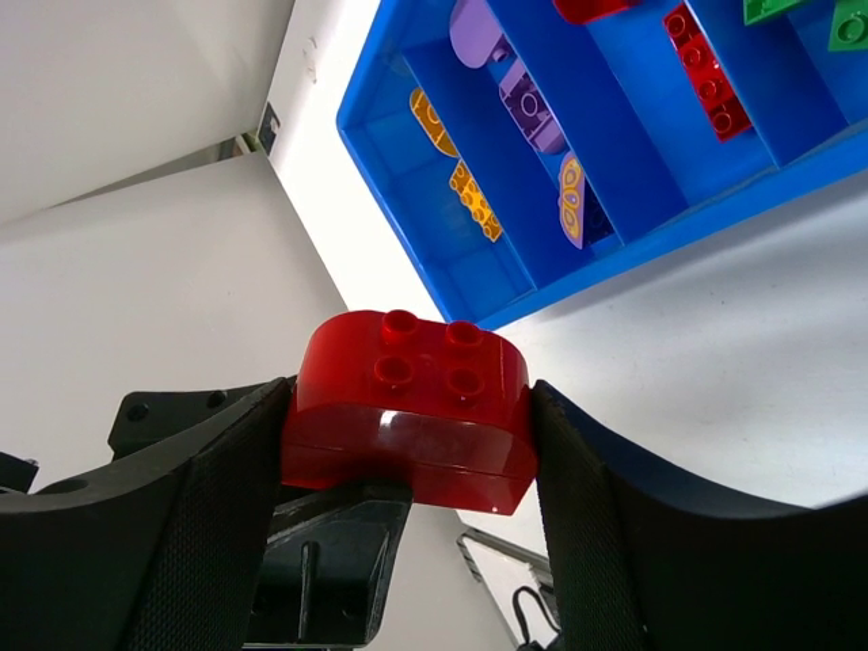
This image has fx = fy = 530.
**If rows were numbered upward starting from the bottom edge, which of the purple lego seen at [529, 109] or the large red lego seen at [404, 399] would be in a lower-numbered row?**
The large red lego.

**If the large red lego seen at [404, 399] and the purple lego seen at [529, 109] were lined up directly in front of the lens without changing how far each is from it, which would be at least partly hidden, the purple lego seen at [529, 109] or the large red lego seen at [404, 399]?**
The purple lego.

